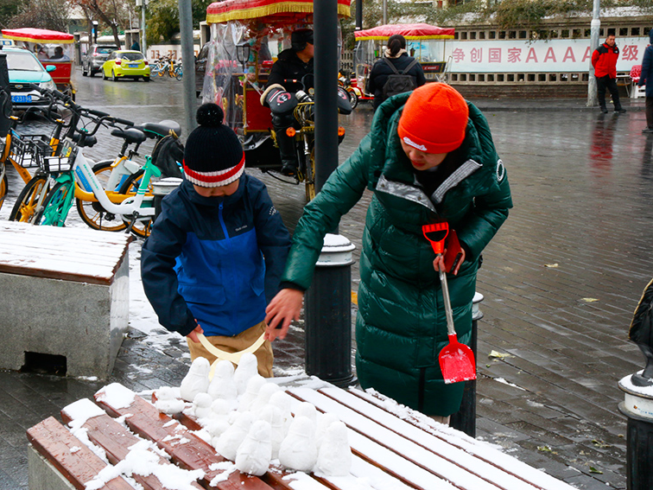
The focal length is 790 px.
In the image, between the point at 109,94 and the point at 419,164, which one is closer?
the point at 419,164

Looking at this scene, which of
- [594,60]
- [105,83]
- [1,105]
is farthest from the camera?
[105,83]

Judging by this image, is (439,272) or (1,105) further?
(1,105)

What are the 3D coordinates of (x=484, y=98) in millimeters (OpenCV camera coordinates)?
(5506, -5098, 27560)

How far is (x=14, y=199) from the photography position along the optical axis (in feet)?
31.9

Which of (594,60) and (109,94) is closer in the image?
(594,60)

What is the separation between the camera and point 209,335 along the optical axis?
11.0ft

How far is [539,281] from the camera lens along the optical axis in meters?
6.67

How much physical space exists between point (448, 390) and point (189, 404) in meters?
1.05

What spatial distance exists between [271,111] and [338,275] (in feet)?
19.2

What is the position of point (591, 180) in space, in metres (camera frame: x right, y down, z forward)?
(3.78, -0.93, 11.27)

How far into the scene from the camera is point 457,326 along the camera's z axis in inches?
120

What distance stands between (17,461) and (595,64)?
20.2 m

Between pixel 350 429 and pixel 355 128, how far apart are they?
16.5 metres

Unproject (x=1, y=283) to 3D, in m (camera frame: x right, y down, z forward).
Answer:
(-1.91, 0.23, 4.63)

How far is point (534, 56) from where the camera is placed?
26.9 metres

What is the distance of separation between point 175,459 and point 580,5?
2709 centimetres

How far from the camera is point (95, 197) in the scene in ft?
25.7

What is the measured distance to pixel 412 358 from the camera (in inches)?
120

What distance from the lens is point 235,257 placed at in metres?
3.25

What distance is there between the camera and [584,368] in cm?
487

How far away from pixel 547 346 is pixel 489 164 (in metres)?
2.75

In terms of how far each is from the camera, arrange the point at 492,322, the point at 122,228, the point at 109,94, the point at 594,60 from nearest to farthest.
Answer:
the point at 492,322 → the point at 122,228 → the point at 594,60 → the point at 109,94
